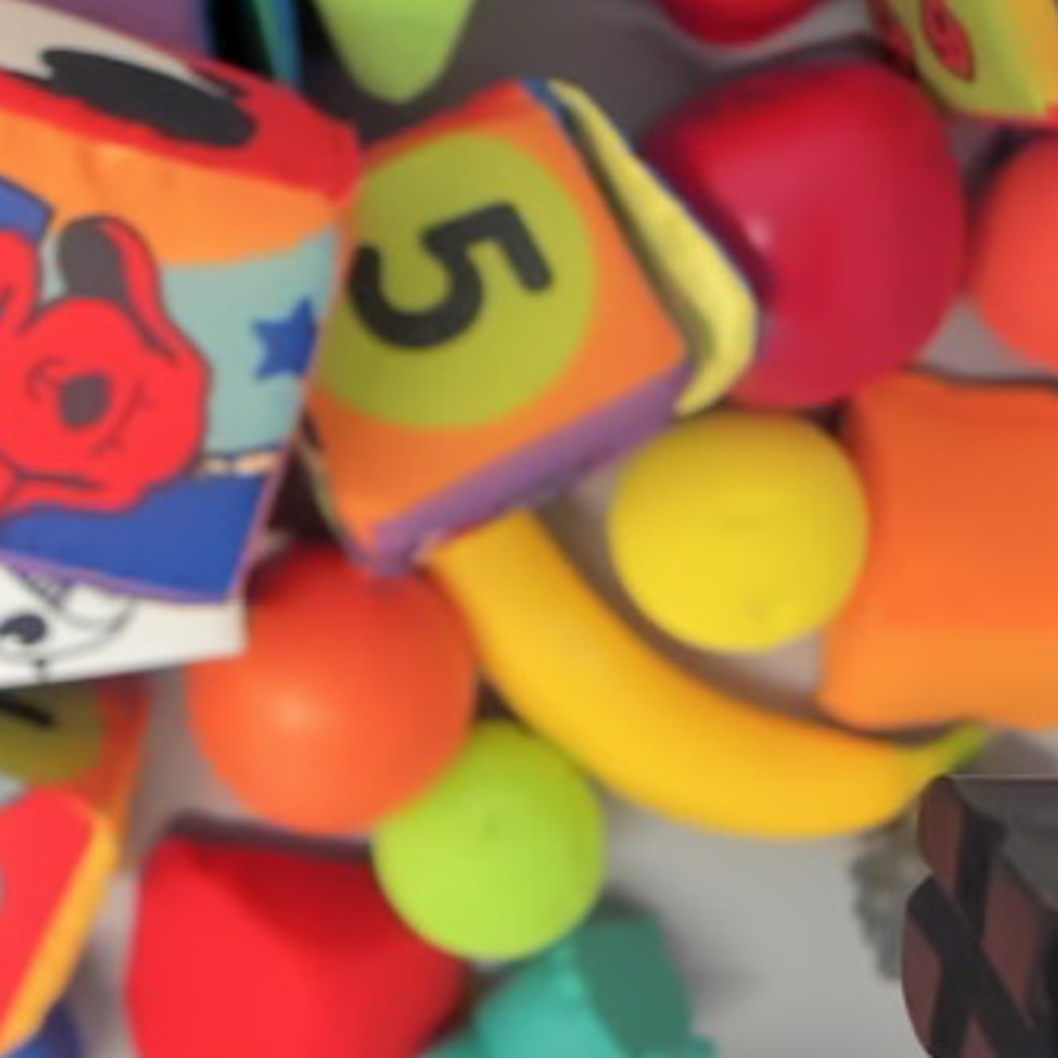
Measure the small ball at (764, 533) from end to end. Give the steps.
Physical size ~ 6.1 cm
Opposite edges: (610, 533), (868, 533)
Apparent size = 868 - 610 = 258 px
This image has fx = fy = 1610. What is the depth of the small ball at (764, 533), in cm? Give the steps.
Distance from the camera = focal length * physical size / apparent size = 1610 * 6.1 / 258 = 38.1 cm
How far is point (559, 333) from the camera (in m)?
0.331
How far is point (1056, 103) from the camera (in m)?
0.339
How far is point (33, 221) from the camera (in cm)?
25.0
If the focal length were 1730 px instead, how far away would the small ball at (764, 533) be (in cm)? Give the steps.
Distance from the camera = focal length * physical size / apparent size = 1730 * 6.1 / 258 = 40.9 cm
